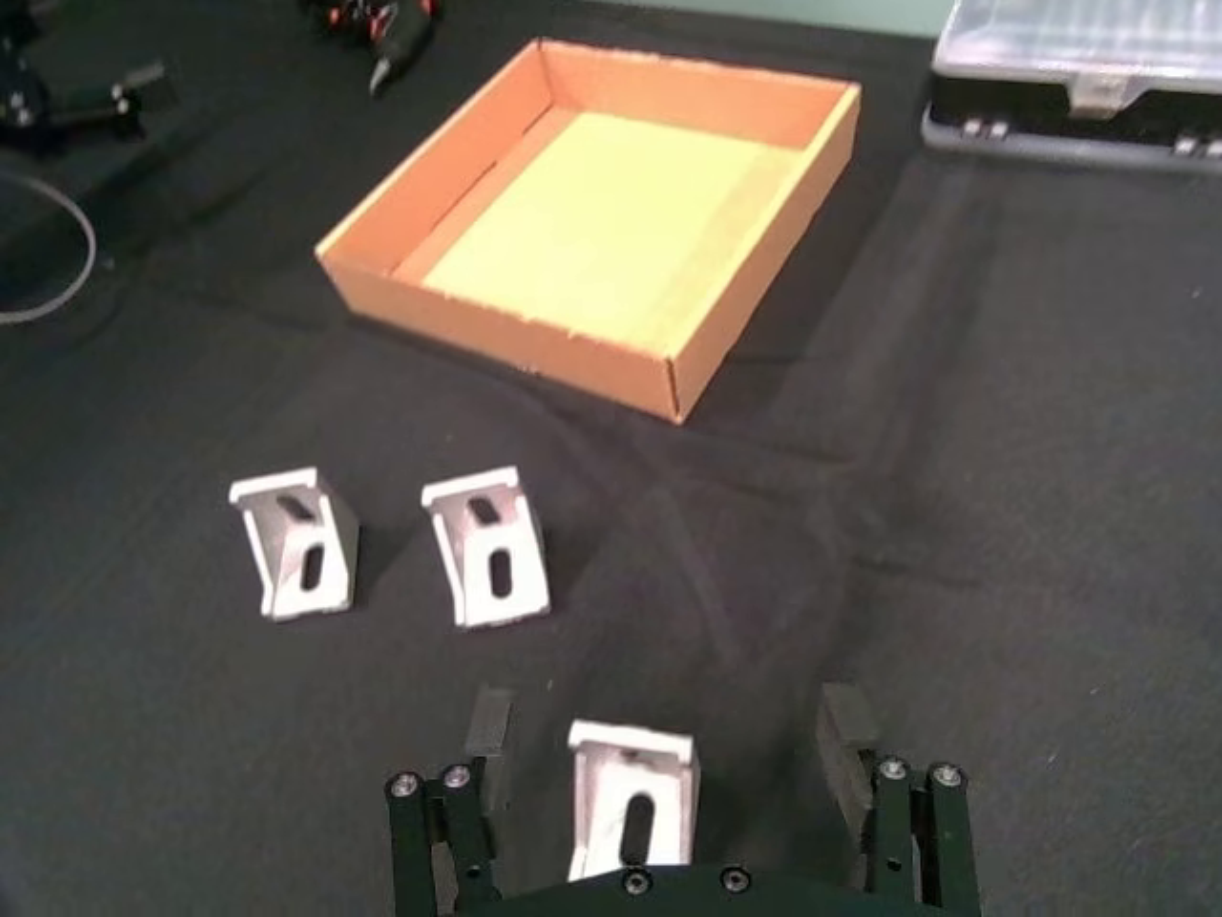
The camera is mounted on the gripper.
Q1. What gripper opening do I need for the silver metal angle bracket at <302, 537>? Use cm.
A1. 4.0 centimeters

